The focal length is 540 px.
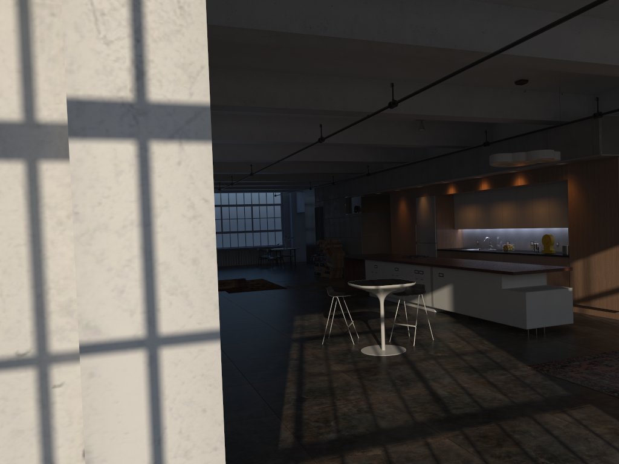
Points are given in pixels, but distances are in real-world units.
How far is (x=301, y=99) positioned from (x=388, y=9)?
2.89 m

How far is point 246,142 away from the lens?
1062cm

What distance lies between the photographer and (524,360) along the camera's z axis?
21.5 ft

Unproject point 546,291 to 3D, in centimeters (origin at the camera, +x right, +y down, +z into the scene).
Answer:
(321, 72, 804)

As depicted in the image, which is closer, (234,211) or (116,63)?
(116,63)

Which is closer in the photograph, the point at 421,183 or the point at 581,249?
the point at 581,249

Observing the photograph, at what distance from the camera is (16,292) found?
5.25 ft

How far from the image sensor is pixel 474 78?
840 centimetres

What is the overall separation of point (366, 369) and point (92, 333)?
17.0ft

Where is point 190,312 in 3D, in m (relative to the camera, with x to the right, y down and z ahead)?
(-0.44, 0.21, 1.66)

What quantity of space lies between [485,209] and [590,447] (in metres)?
9.35

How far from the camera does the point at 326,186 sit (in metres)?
20.0

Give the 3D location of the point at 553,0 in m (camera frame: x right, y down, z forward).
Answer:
(2.27, -2.49, 5.50)

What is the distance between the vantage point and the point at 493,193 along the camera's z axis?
41.3 ft

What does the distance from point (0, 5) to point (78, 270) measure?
817 mm

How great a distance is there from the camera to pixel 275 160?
13.6m

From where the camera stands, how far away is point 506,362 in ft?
21.5

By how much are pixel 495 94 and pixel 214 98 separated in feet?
15.5

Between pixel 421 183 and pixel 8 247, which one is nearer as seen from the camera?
pixel 8 247

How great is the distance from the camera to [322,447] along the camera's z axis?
13.8 feet

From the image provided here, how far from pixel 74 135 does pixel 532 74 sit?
8.05 m

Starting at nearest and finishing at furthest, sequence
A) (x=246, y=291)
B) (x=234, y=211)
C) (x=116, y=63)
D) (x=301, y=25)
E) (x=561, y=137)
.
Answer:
(x=116, y=63) < (x=301, y=25) < (x=561, y=137) < (x=246, y=291) < (x=234, y=211)

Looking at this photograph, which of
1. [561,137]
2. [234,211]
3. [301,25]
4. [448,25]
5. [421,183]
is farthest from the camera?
[234,211]
